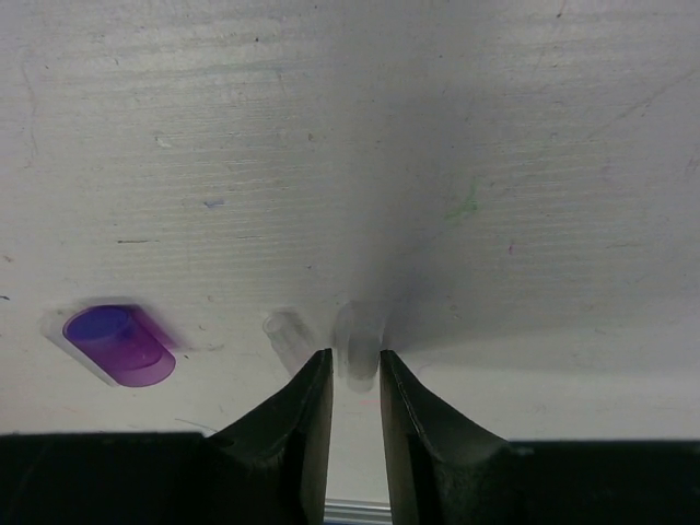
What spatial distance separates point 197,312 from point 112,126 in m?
0.07

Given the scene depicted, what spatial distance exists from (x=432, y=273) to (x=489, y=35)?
63mm

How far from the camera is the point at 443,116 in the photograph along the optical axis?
0.09 m

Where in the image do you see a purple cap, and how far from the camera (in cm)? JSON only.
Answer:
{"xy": [118, 345], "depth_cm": 14.5}

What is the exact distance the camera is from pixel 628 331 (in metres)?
0.13

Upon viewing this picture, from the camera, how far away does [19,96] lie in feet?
0.30

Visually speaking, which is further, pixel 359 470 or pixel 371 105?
pixel 359 470

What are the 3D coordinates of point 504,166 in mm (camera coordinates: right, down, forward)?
(32, -22, 93)

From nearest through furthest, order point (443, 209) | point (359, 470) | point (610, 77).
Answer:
1. point (610, 77)
2. point (443, 209)
3. point (359, 470)

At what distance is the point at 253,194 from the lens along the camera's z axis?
10.5cm

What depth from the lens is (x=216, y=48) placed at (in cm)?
7.9

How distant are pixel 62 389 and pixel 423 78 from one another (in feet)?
0.76

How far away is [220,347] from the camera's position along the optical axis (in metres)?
0.17

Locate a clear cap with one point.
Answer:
[287, 334]

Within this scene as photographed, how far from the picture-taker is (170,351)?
0.17 m

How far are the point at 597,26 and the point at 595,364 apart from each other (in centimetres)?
11.6

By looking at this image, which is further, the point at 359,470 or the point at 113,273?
the point at 359,470

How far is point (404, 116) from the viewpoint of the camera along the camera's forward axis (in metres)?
0.09

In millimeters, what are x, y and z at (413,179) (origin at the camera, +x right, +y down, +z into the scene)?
(13, -20, 98)
